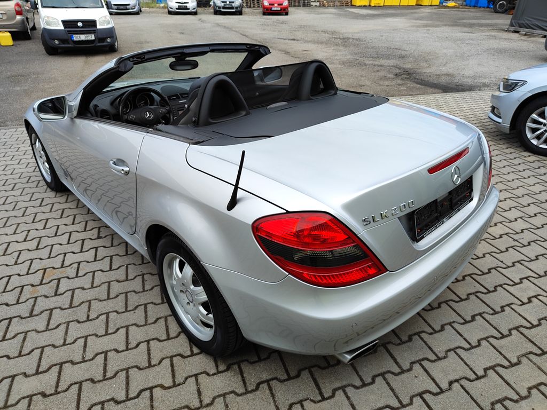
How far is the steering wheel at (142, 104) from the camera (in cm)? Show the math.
Edges: (118, 109), (173, 109)
Actual span: about 39.0 cm
Apparent span = 173 - 118 = 55 px
Focal length: about 360 px
Distance from the camera = focal length * actual span / apparent span = 360 * 39.0 / 55 = 255.3 cm
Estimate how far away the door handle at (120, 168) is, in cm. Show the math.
Edges: (109, 160), (129, 172)
Actual span: about 11.2 cm
Apparent span = sqrt((129 - 109)^2 + (172 - 160)^2) = 23 px
Distance from the camera = focal length * actual span / apparent span = 360 * 11.2 / 23 = 175.3 cm
